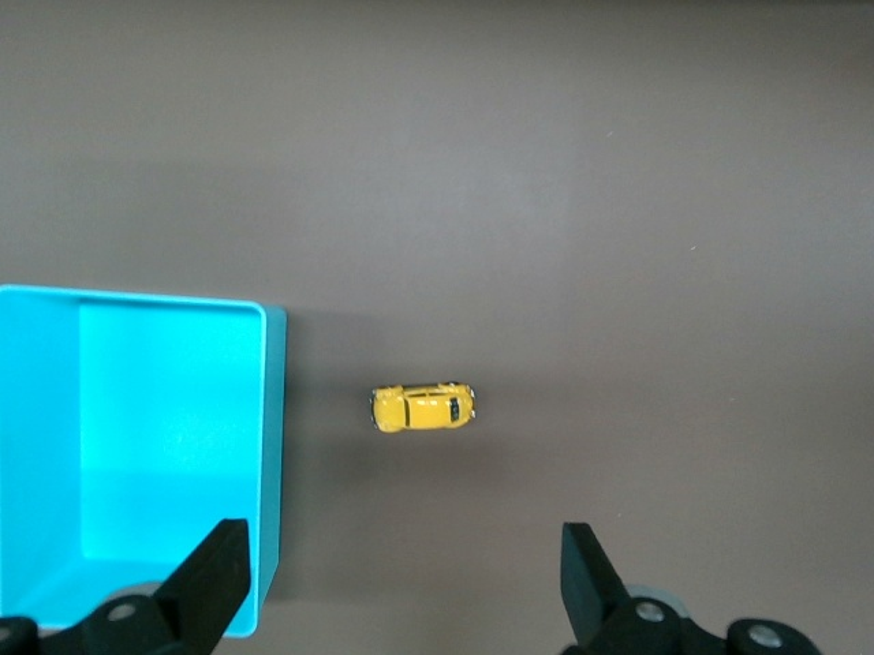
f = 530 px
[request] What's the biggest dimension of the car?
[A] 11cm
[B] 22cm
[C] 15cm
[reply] [A]
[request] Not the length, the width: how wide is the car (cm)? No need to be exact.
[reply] 5cm
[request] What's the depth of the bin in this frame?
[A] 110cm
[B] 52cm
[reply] [B]
